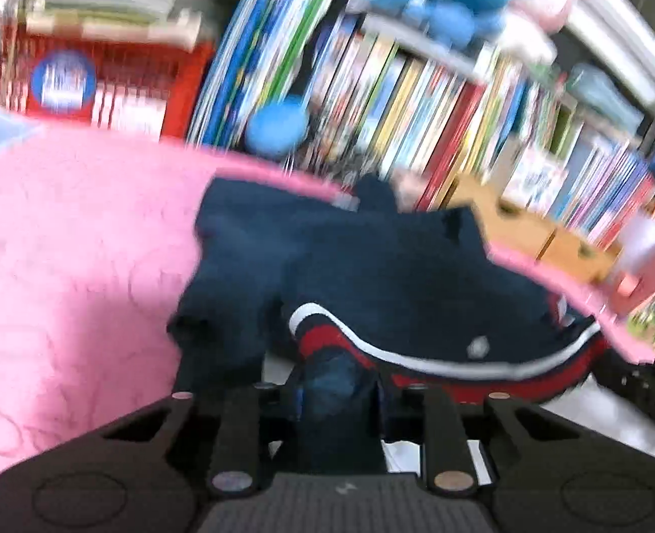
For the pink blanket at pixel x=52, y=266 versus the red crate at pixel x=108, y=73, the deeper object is the red crate.
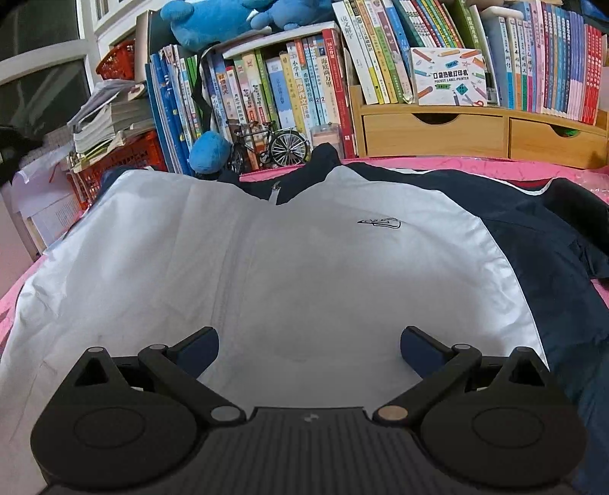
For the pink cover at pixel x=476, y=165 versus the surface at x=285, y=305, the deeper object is the pink cover at pixel x=476, y=165.
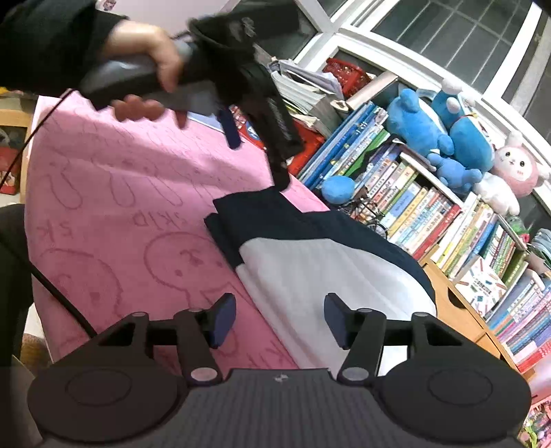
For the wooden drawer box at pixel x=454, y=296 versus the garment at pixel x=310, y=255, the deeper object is the wooden drawer box.
